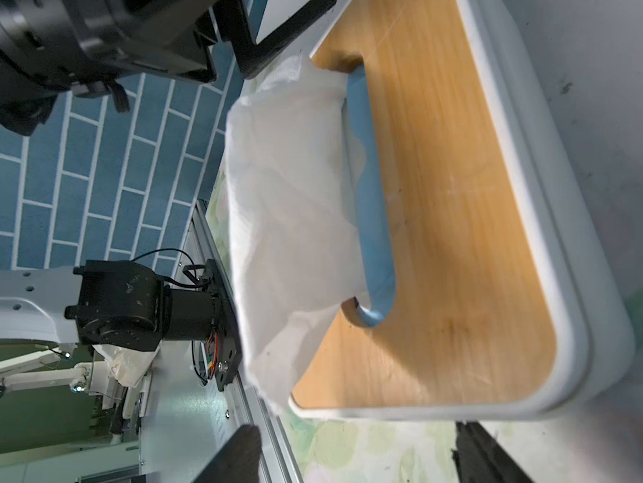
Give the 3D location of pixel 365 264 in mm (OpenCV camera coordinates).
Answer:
(17, 8, 114)

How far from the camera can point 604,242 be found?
0.360 ft

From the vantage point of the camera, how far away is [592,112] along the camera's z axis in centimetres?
12.2

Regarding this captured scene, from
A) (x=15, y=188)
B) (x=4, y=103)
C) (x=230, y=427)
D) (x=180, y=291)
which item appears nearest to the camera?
(x=4, y=103)

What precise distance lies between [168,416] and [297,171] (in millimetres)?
649

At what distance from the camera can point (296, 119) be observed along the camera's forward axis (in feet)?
0.397

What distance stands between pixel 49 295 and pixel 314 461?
11.47 inches

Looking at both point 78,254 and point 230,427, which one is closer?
point 230,427

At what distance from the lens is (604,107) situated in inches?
4.68

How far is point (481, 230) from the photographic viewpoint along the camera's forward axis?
8.1 cm

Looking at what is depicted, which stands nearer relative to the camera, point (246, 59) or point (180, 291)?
point (246, 59)

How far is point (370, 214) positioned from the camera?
0.379ft

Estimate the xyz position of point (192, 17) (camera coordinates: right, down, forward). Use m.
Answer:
(-0.047, -0.077, 0.123)

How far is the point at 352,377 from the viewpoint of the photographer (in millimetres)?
110

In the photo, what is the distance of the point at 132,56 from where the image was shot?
13.2 cm

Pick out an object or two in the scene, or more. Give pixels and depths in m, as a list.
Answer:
- lid [452, 214]: 0.089 m
- tissue paper [288, 214]: 0.108 m

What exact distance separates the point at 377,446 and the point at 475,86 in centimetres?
18.6

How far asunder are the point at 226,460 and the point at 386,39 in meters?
0.145
